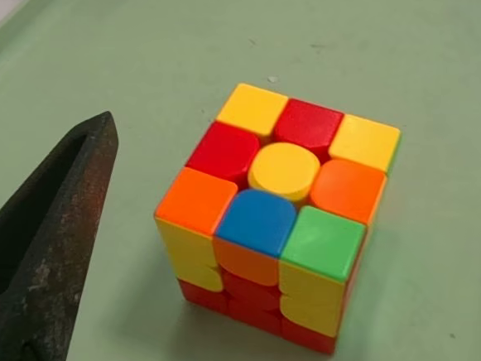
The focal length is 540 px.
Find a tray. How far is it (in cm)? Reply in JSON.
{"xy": [158, 16], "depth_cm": 28.7}
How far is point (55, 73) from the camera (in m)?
0.260
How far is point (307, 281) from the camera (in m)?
0.139
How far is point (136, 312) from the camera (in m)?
0.185
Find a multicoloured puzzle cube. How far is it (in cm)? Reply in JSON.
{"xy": [278, 214], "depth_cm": 14.4}
